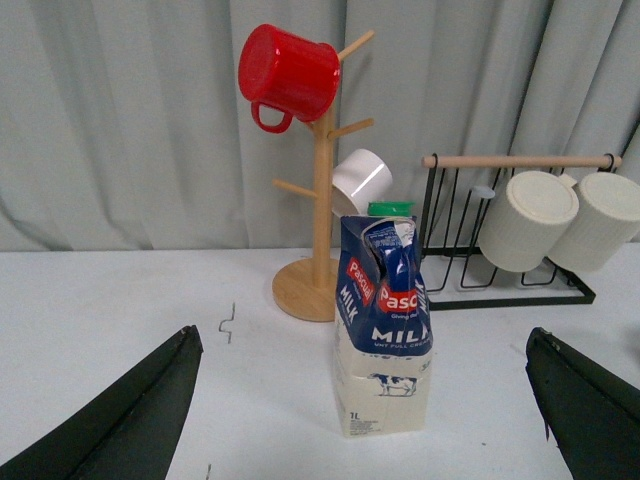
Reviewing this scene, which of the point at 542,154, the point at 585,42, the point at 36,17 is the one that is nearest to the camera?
the point at 36,17

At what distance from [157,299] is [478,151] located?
46.0 cm

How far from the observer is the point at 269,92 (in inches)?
13.37

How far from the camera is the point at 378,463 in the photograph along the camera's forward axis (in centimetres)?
32.9

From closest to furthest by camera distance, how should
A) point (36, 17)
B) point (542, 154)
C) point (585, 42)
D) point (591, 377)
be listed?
point (591, 377) < point (36, 17) < point (585, 42) < point (542, 154)

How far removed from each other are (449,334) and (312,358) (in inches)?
6.42

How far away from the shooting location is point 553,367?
0.09 m

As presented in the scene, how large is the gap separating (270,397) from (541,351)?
0.33 meters

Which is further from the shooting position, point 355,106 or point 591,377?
point 355,106

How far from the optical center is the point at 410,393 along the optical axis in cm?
31.4

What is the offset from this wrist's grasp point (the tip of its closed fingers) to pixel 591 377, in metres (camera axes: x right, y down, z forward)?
(0.046, 0.005, -0.022)

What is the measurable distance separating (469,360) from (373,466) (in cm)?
16.5

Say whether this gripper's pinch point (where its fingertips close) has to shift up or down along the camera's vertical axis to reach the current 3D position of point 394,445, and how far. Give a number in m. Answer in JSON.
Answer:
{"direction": "down", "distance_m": 0.151}

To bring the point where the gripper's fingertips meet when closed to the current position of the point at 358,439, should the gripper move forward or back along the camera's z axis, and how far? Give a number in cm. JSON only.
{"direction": "forward", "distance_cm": 24.6}

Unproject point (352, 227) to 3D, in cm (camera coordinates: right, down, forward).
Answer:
(2.3, -1.4, 28.9)

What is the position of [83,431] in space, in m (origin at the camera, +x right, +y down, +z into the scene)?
(-0.038, 0.030, 0.063)

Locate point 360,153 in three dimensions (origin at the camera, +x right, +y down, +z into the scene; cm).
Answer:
(4.8, -11.1, 47.6)

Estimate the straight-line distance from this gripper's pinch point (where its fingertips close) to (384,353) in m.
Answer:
0.19

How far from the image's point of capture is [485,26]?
1.469 feet

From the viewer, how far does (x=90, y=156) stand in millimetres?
498

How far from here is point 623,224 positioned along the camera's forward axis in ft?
1.33

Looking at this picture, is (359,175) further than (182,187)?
No

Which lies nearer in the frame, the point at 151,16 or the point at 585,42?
the point at 151,16

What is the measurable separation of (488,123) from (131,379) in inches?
20.85

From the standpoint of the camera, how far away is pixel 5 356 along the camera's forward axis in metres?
0.42

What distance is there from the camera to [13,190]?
0.53m

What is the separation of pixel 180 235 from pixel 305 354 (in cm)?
27.5
